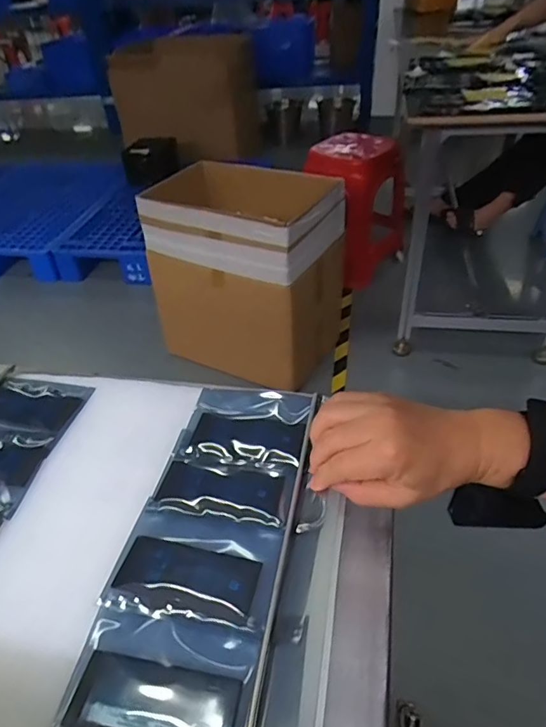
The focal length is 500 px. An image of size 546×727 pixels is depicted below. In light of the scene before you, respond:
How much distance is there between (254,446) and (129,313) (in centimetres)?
188.7

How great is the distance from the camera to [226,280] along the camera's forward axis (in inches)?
55.84

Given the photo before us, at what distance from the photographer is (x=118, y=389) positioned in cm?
50.9

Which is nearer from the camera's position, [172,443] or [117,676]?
[117,676]

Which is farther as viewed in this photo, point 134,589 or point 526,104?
point 526,104

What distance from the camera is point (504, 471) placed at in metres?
0.367

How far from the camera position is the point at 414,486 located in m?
0.362

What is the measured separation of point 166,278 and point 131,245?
694mm

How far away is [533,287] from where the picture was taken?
218.4cm

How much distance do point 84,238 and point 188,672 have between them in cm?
214.7

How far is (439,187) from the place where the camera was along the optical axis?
93.61 inches

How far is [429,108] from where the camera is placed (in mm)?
1226

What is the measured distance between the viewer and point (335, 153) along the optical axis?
6.082 feet

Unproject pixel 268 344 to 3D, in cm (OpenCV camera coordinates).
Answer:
(-1.5, -5.4, 152.0)

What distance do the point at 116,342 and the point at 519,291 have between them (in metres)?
1.867

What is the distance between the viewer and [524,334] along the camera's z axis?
5.339 ft

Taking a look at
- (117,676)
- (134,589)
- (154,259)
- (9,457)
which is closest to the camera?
(117,676)

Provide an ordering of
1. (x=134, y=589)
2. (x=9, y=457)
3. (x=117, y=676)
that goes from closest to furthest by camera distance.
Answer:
(x=117, y=676) < (x=134, y=589) < (x=9, y=457)

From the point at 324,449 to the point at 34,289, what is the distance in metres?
2.191

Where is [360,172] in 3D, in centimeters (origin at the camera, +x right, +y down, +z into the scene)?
(31.8, -69.1, 189.8)

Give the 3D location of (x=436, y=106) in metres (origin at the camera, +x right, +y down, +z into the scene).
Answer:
(0.390, -0.613, 1.267)

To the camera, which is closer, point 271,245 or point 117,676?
point 117,676

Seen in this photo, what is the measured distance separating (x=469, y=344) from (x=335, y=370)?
0.441 metres
